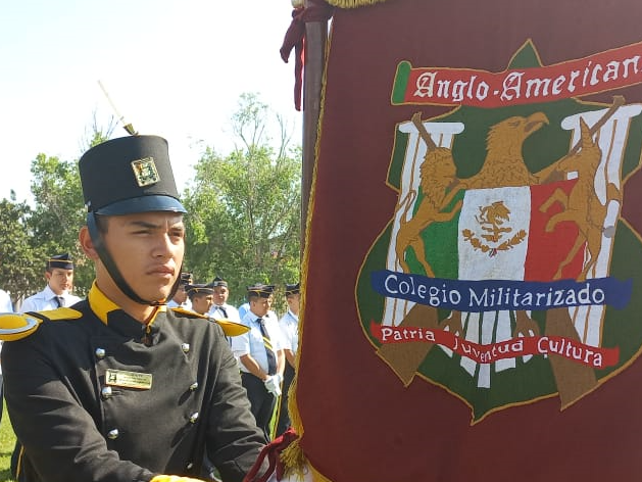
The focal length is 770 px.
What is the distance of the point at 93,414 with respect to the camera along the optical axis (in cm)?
207

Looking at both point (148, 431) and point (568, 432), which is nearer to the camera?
point (568, 432)

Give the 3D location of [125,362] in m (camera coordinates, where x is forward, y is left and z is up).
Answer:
(2.19, 0.56, -0.34)

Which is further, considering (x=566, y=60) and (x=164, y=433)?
(x=164, y=433)

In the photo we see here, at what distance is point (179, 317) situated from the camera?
2.53m

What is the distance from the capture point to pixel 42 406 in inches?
75.7

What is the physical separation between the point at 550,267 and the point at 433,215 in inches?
12.2

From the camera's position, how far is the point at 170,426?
218 centimetres

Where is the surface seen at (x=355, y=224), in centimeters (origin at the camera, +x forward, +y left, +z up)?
(201, -9, 4)

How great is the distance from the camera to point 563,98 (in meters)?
1.76

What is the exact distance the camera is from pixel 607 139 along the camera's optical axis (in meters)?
1.73

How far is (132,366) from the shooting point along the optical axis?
2189 millimetres

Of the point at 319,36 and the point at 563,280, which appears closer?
the point at 563,280

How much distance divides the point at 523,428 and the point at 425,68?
2.99 ft

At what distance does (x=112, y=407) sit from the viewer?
6.83 ft

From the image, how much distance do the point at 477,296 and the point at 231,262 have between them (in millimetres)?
26309

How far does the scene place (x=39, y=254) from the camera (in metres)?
30.1

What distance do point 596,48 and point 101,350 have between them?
1491 mm

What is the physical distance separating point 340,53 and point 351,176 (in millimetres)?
353

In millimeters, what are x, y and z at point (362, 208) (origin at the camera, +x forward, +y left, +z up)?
(2008, -109, 83)

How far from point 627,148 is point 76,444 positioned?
146cm
